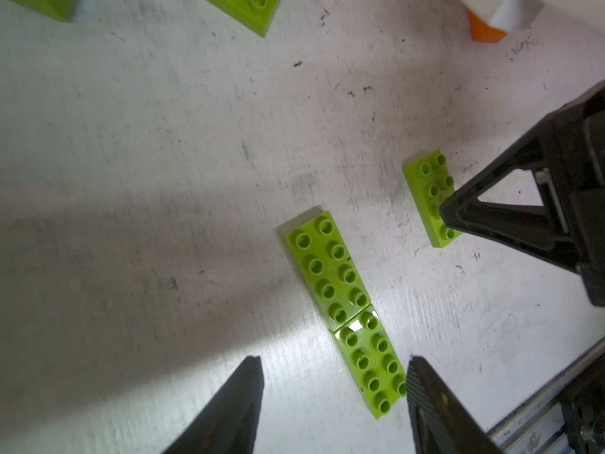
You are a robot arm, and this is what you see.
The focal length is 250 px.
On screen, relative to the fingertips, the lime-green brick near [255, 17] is higher.
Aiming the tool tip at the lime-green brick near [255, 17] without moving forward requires 45 mm left and 122 mm up.
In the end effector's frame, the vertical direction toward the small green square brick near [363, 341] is down.
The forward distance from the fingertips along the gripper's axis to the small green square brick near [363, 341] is 51 mm.
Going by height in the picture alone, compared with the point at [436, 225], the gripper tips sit lower.
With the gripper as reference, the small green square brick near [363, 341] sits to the right.
